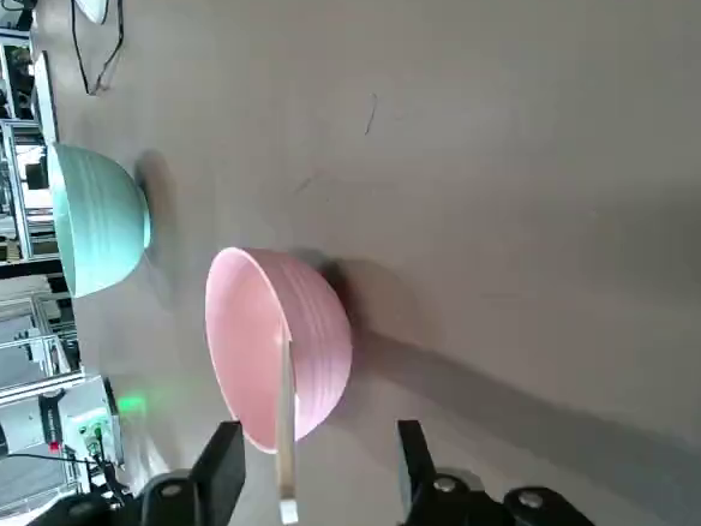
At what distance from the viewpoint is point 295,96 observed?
0.965 feet

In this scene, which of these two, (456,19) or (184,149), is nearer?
(456,19)

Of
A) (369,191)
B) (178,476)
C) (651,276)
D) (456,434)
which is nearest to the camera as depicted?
(178,476)

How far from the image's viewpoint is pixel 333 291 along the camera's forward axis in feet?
0.861

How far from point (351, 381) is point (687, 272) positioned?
19.2 cm

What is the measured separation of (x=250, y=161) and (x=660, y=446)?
306 mm

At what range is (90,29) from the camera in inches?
29.50

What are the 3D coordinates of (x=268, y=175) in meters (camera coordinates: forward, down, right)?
(0.335, -0.062, -0.059)

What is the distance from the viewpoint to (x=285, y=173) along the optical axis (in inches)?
12.44

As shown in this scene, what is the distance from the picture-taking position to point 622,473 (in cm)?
15.9

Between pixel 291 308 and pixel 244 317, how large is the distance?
0.100 m

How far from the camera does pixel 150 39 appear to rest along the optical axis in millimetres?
517

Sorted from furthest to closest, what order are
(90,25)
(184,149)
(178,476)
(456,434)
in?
(90,25), (184,149), (456,434), (178,476)

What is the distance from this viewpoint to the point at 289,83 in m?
0.297

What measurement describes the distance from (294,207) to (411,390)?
0.143m

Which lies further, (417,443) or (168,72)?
(168,72)

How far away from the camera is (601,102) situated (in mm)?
150

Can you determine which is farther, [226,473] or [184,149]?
[184,149]

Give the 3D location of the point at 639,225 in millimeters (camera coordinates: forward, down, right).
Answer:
(145, -12, 90)

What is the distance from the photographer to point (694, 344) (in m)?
0.137

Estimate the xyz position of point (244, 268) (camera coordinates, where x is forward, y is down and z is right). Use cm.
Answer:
(28.9, 0.3, -6.6)

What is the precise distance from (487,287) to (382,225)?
0.070m

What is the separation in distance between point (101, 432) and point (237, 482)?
1.166 meters
